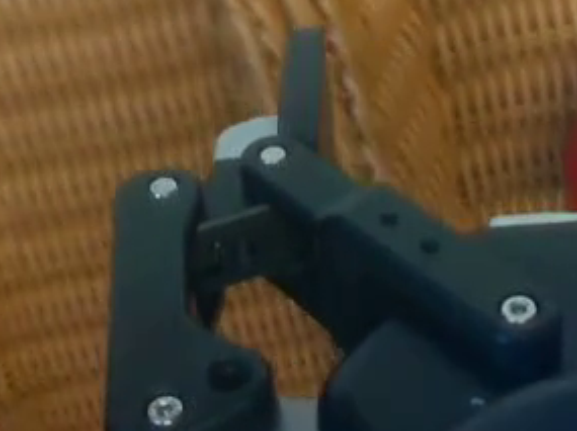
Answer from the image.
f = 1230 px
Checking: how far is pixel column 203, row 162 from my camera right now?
Approx. 44.0 centimeters
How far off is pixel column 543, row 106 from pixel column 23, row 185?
Approx. 18.7 centimeters
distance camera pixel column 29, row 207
Approx. 45.7 centimeters
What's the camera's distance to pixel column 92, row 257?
Approx. 46.8 centimeters
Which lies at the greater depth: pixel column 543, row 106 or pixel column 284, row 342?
Pixel column 284, row 342
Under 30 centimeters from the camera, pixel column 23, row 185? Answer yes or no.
No
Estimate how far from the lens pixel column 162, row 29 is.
Approx. 41.0 centimeters
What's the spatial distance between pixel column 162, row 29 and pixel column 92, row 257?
Approx. 10.2 centimeters
